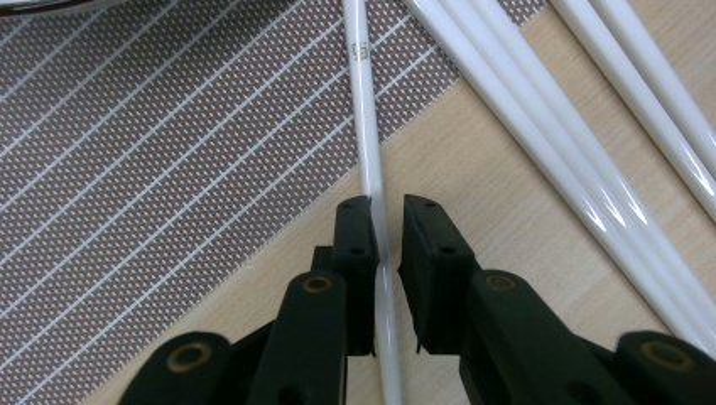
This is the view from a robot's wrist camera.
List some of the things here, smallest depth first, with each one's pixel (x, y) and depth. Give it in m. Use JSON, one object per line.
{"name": "white chopstick", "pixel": [618, 16], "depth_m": 0.112}
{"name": "white chopstick", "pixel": [466, 53], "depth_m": 0.113}
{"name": "white chopstick", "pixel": [581, 17], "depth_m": 0.113}
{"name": "striped woven placemat", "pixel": [149, 149], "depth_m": 0.117}
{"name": "white chopstick", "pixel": [639, 225], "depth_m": 0.118}
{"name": "white chopstick", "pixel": [390, 350], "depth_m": 0.121}

